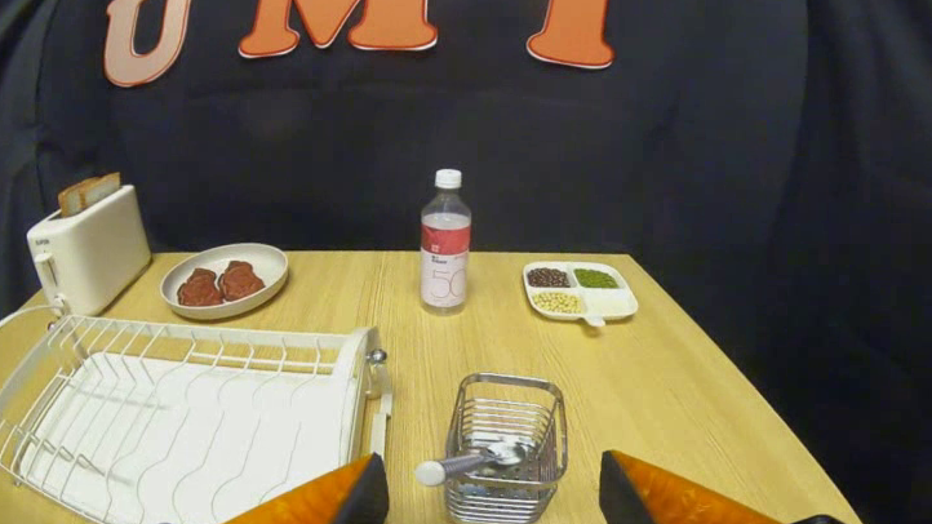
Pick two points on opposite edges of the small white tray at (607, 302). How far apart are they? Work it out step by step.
True size ≈ 15.1 cm
Opposite edges: (526, 290), (634, 296)
Size in pixels = √((634 − 526)² + (296 − 290)²) = 108 px
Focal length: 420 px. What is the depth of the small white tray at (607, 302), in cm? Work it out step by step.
Distance = focal length × true size ÷ size in pixels = 420 × 15.1 ÷ 108 = 58.7 cm
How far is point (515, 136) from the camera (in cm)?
67.0
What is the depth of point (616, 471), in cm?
12.7
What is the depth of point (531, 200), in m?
0.737
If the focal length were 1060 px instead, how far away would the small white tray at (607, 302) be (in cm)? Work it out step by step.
Distance = focal length × true size ÷ size in pixels = 1060 × 15.1 ÷ 108 = 148.2 cm
